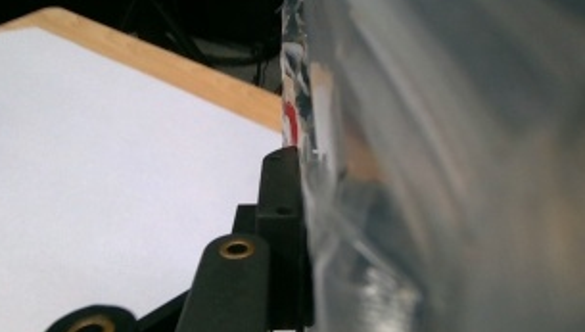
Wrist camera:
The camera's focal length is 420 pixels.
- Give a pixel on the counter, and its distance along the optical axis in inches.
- (137,52), 21.8 inches
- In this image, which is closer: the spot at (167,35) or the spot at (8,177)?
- Closer: the spot at (8,177)
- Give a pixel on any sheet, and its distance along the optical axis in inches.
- (31,181), 14.9 inches
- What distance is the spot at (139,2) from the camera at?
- 57.1 inches from the camera.
